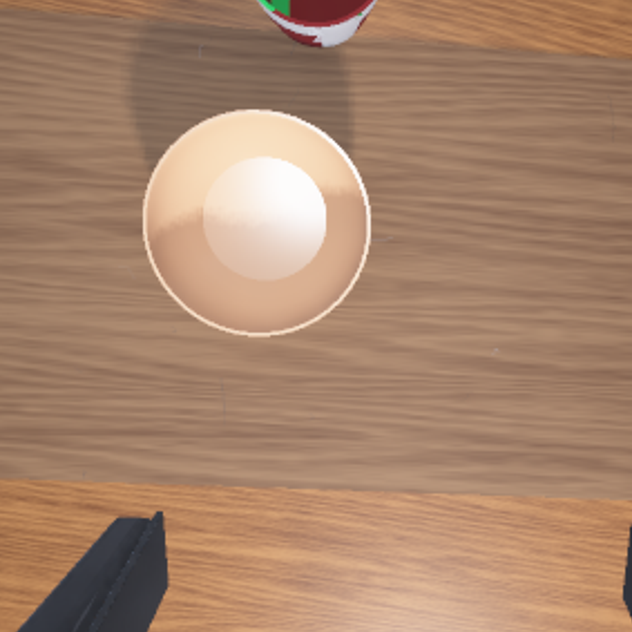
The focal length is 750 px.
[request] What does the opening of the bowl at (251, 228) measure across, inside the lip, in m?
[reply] roughly 0.090 meters
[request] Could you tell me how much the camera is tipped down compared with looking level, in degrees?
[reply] roughly 78 degrees
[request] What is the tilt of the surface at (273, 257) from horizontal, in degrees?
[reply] roughly 0 degrees
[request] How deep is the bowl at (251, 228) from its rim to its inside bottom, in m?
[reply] roughly 0.033 meters
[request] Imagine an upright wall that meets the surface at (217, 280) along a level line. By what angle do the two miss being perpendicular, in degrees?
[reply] roughly 43 degrees
